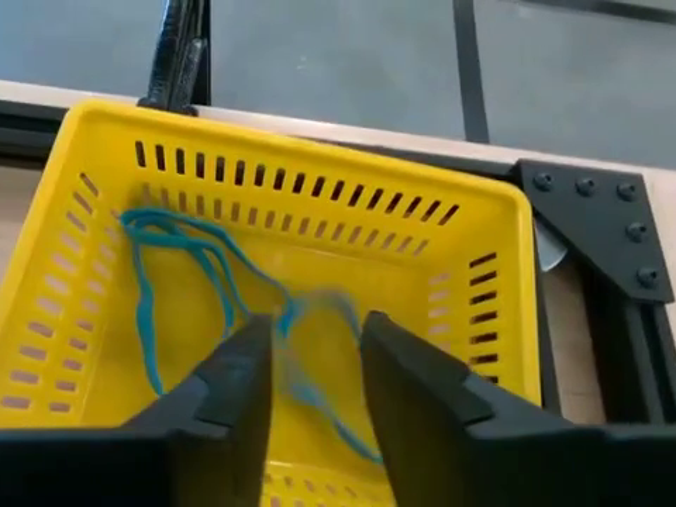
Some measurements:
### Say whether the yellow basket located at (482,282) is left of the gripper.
no

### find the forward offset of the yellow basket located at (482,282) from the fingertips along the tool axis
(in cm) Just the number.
5.2

